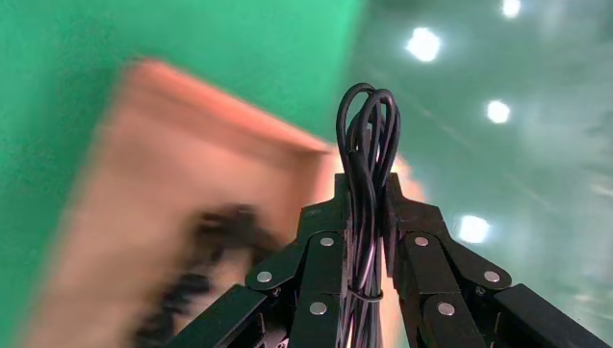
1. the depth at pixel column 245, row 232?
34.5 cm, roughly.
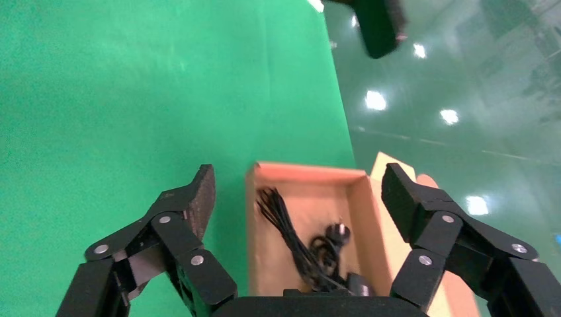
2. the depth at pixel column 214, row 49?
45.3 cm, roughly.
